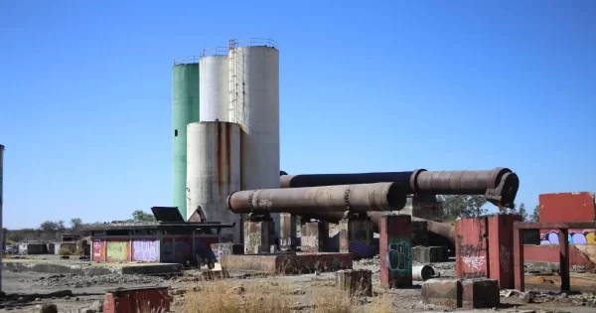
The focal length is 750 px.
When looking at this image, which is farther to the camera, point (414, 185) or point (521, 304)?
point (414, 185)

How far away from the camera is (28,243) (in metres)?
66.5

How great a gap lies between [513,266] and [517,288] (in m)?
0.64

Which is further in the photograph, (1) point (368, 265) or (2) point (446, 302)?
(1) point (368, 265)

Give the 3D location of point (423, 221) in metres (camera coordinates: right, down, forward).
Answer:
(6.63, 3.41, 39.72)

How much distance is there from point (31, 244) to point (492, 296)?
55.3m

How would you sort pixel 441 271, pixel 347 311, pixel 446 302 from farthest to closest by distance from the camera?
pixel 441 271 > pixel 446 302 > pixel 347 311

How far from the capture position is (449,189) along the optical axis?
4428 cm

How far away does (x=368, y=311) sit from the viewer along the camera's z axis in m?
14.0

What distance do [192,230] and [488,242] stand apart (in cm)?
2229

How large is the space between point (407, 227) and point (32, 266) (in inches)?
926

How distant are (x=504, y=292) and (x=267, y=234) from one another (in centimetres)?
2559

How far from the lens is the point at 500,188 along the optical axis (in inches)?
1607

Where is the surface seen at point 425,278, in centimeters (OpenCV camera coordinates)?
(422, 404, 2491)

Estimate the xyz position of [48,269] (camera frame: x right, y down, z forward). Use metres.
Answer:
(-12.48, 5.66, 37.59)

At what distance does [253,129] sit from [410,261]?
3234 centimetres

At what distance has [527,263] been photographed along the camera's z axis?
30.7 m

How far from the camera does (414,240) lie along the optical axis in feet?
128

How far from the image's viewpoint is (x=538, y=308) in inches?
667

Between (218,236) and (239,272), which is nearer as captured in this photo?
(239,272)

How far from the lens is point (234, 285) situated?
45.4 feet

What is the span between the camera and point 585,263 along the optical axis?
28.9 meters

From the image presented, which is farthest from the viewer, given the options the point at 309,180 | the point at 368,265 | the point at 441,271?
the point at 309,180
